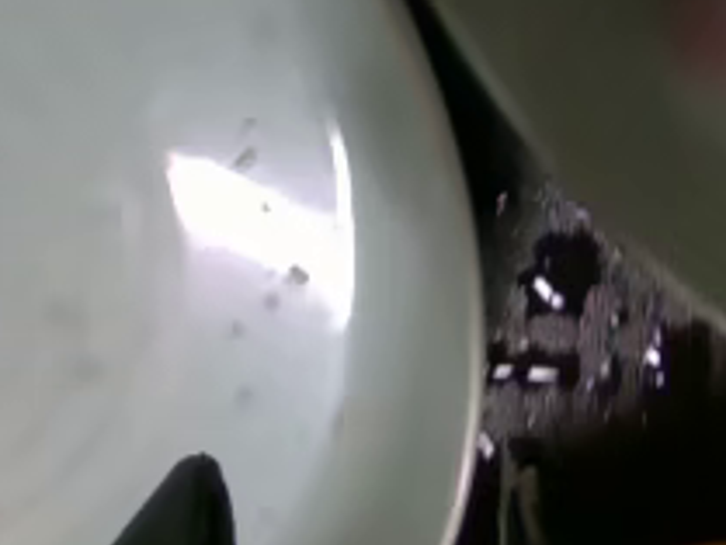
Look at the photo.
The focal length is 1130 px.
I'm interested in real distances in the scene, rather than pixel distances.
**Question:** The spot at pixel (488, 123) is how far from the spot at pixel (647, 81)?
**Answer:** 1.8 centimeters

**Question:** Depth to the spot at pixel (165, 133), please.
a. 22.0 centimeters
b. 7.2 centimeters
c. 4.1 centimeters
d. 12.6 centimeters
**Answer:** d.

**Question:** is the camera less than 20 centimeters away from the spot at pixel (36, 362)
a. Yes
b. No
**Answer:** a.

